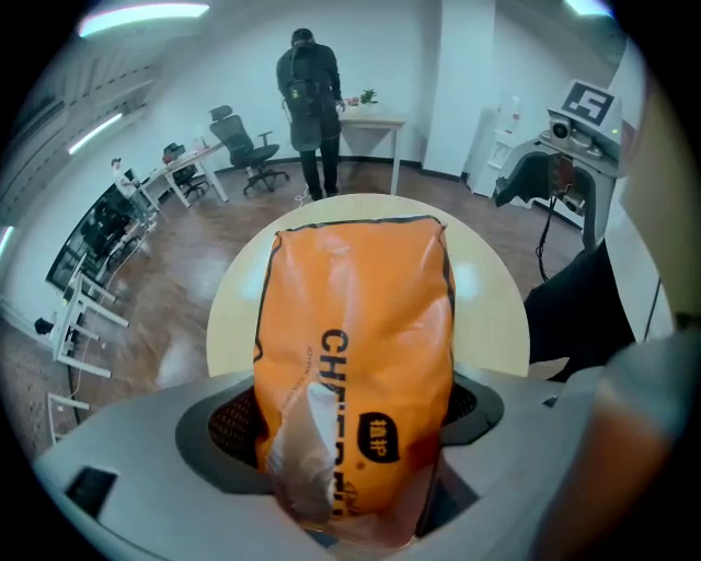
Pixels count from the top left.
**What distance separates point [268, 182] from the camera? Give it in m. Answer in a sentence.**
I'd estimate 2.06 m.

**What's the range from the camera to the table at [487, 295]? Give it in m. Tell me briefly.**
0.24 m from the camera.

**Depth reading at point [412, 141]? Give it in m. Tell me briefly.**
1.78 m or so.

